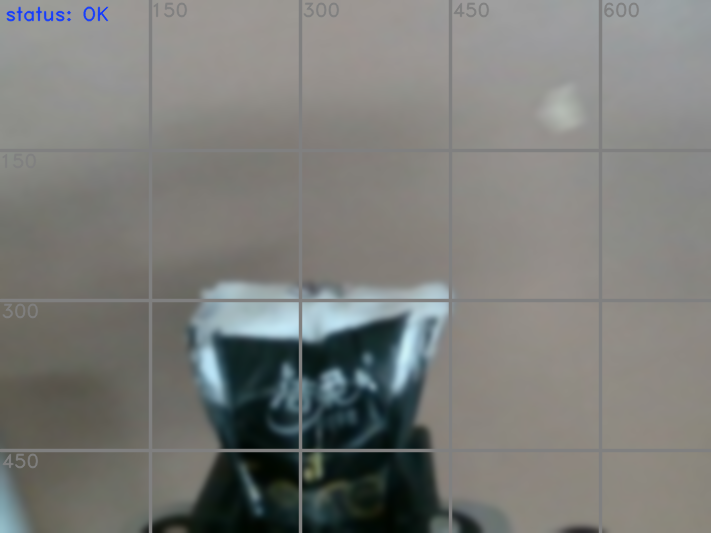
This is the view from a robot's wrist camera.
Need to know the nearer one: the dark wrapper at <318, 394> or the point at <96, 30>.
The dark wrapper at <318, 394>, I think.

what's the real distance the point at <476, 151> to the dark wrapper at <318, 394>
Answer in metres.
Somewhere around 0.212 m.

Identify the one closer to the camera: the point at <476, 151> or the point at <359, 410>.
The closer one is the point at <359, 410>.

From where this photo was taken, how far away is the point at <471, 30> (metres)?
I'd say 0.302 m.

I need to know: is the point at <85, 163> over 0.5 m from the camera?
no

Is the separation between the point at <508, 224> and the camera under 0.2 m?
no

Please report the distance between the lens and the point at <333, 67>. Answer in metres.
0.312 m or so.

